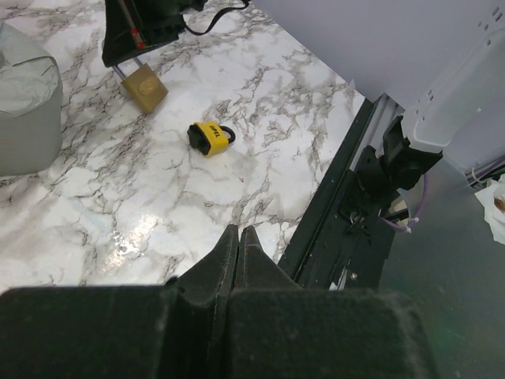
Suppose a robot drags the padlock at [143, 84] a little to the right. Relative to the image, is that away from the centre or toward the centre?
Toward the centre.
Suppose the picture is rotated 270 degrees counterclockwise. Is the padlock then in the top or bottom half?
Top.
